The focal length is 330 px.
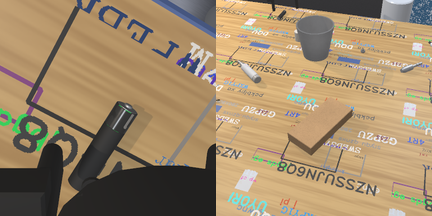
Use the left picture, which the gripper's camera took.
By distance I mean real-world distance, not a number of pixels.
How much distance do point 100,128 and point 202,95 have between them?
0.047 meters

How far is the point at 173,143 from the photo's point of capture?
0.156m

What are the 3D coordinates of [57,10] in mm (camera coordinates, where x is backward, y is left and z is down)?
(-135, 21, -40)

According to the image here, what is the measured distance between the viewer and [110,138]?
14.2cm

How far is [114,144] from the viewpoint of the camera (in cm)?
14.4

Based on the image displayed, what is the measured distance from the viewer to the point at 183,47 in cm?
14.2

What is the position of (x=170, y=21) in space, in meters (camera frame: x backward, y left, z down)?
(-0.138, -0.026, -0.036)

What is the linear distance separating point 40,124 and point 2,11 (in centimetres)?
5.1

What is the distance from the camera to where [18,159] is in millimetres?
154

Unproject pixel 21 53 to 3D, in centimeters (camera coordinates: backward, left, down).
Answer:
(-13.9, 3.7, -2.3)

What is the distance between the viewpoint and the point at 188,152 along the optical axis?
157 millimetres

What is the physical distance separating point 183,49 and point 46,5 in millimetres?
60

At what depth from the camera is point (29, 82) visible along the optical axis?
14.3 cm

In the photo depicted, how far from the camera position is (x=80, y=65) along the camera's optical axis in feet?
0.466

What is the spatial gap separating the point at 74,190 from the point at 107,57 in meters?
0.066

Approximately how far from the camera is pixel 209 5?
0.927 meters
